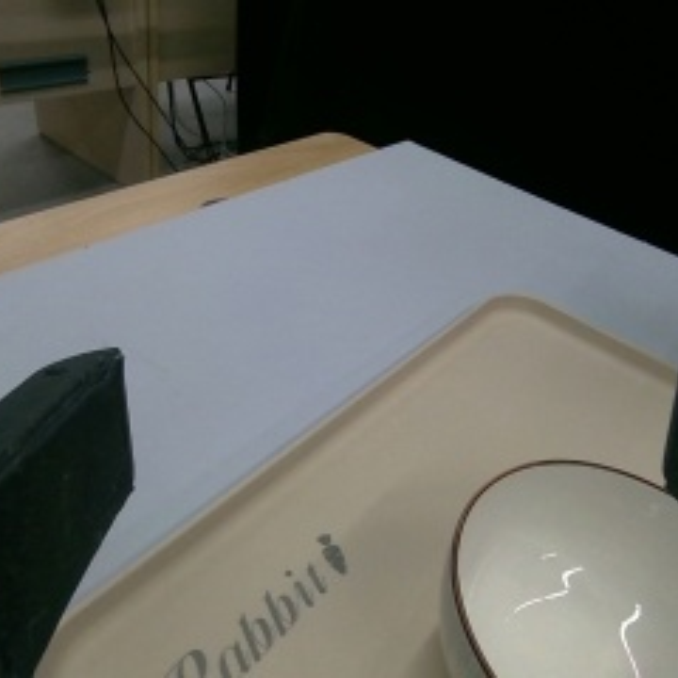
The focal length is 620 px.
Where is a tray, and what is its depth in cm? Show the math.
Location: (286, 589)
Endpoints: (294, 441), (436, 628)
Span in pixels = √((436 - 294)² + (628 - 441)²) = 235 px
True span ≈ 10.2 cm
Distance = focal length · true span / span in pixels = 620 · 10.2 / 235 = 26.9 cm
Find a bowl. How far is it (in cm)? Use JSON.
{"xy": [603, 540], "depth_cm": 22.6}
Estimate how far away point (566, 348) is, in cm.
41.0
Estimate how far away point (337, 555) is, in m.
0.262
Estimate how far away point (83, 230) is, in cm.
47.1
